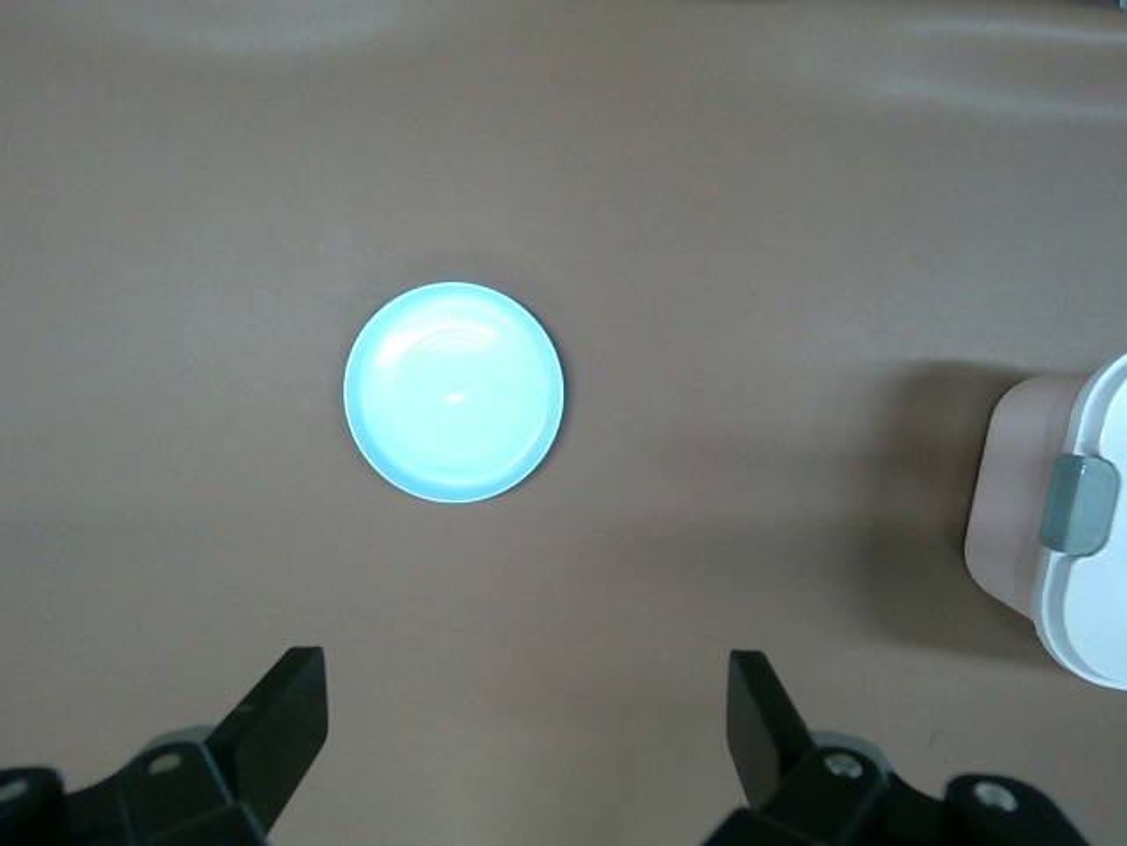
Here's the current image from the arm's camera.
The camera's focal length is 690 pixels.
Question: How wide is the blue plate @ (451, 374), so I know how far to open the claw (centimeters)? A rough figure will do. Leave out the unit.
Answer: 19

